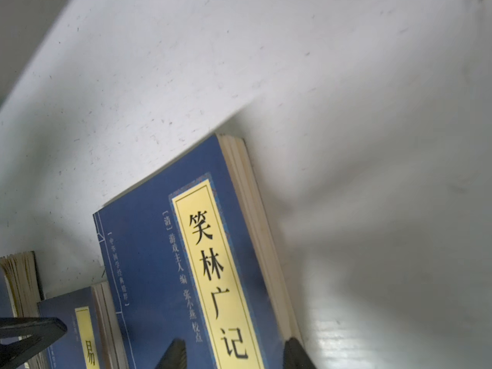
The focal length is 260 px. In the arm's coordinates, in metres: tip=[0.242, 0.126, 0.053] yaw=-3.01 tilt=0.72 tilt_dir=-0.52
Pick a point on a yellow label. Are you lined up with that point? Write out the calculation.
Yellow label: pixel (237, 353)
Spot straight below the gripper: (260, 324)
Offset right in the image ≈ -0.014 m
Offset up in the image ≈ -0.018 m
Image right, in the arm's axes = (cos(yaw), sin(yaw)) = (cos(-3.01), sin(-3.01)) = (-0.991, -0.131)
Image up, in the arm's axes = (-sin(yaw), cos(yaw)) = (0.131, -0.991)
Move = offset right × image right + offset up × image up = -0.014 × (-0.991, -0.131) + (-0.018) × (0.131, -0.991) = (0.012, 0.020) m
Goal = tip + move = (0.242, 0.126) + (0.012, 0.020) = (0.254, 0.146) m
Distance to move = √(0.012² + 0.020²) = 0.023 m
Lined up (within 0.02 m)? 0.023 ≥ 0.02, so no
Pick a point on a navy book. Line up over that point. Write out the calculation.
Navy book: pixel (183, 271)
Spot straight below the gripper: (260, 324)
Offset right in the image ≈ -0.050 m
Offset up in the image ≈ 0.013 m
Image right, in the arm's axes = (cos(yaw), sin(yaw)) = (cos(-3.01), sin(-3.01)) = (-0.991, -0.131)
Image up, in the arm's axes = (-sin(yaw), cos(yaw)) = (0.131, -0.991)
Move = offset right × image right + offset up × image up = -0.050 × (-0.991, -0.131) + 0.013 × (0.131, -0.991) = (0.051, -0.006) m
Goal = tip + move = (0.242, 0.126) + (0.051, -0.006) = (0.293, 0.120) m
Distance to move = √(0.051² + (-0.006)²) = 0.051 m
Lined up before moving (within 0.02 m)? 0.051 ≥ 0.02, so no
